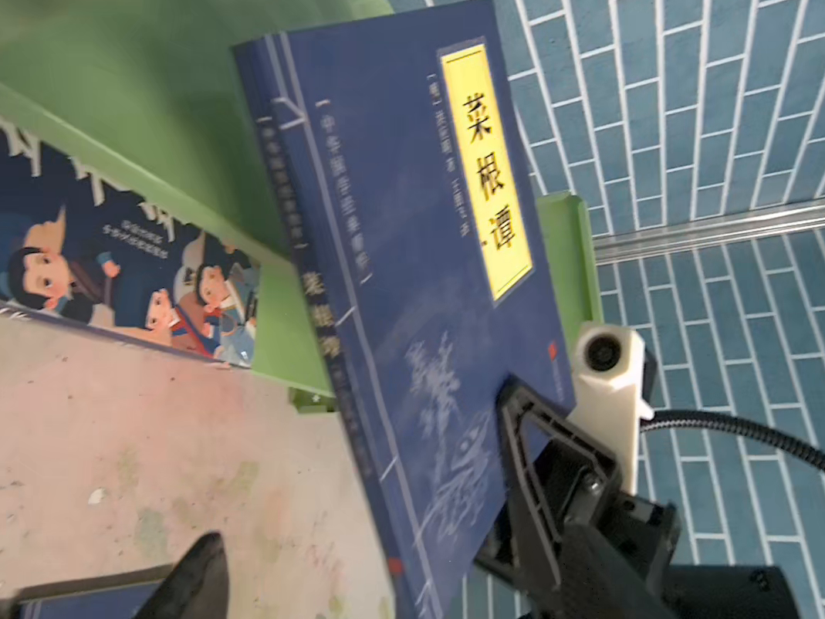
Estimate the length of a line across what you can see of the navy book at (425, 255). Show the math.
Real size ≈ 18.2 cm
Opposite edges: (361, 22), (496, 515)
Size in pixels = sqrt((496 - 361)^2 + (515 - 22)^2) = 511 px
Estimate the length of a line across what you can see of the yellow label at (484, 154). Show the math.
Real size ≈ 9.4 cm
Opposite edges: (462, 50), (513, 286)
Size in pixels = sqrt((513 - 462)^2 + (286 - 50)^2) = 241 px
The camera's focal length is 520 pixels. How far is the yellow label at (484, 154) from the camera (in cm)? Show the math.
Distance = focal length * real size / size in pixels = 520 * 9.4 / 241 = 20.3 cm
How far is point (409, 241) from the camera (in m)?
0.171
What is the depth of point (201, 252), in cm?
32.1
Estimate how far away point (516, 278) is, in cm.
22.9
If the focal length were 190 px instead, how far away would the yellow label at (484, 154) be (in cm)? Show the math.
Distance = focal length * real size / size in pixels = 190 * 9.4 / 241 = 7.4 cm
